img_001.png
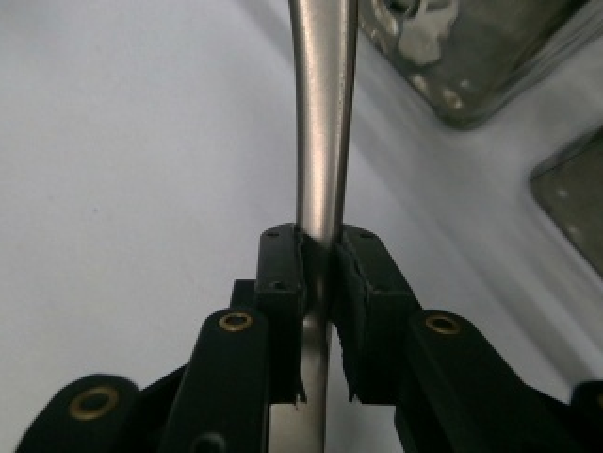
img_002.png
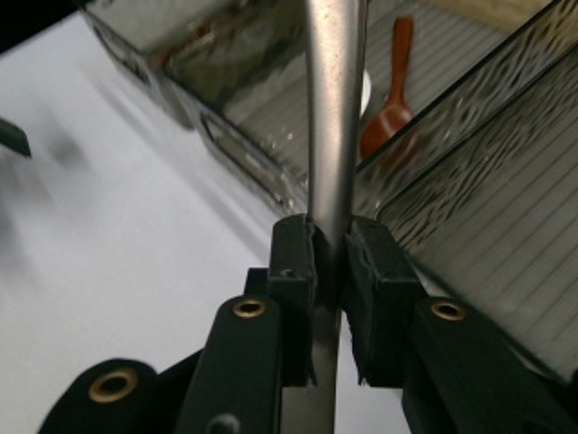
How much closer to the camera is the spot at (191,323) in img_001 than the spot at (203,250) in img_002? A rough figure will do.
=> 11 centimeters.
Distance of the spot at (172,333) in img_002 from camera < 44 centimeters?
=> Yes.
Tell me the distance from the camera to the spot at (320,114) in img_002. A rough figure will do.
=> Approx. 8 centimeters.
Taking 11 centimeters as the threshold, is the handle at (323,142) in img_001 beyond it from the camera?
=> No.
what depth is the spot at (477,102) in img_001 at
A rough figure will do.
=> Approx. 13 centimeters.
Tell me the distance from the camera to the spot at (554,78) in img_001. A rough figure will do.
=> Approx. 15 centimeters.
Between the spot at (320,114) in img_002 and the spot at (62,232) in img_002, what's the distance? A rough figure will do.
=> Approx. 28 centimeters.
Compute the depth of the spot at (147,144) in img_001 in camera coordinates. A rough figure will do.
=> Approx. 16 centimeters.
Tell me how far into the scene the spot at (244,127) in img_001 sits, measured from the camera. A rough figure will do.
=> Approx. 16 centimeters.
